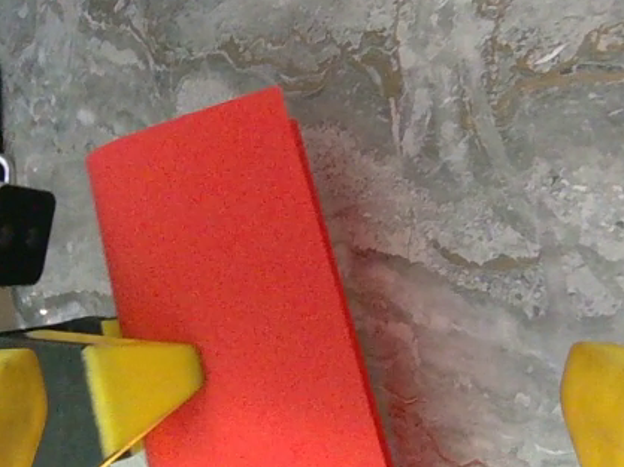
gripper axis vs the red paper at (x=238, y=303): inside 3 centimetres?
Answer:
no
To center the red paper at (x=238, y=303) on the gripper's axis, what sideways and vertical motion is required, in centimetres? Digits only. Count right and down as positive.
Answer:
(-2.2, 6.3)
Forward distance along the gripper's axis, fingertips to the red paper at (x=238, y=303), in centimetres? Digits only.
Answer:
9.4
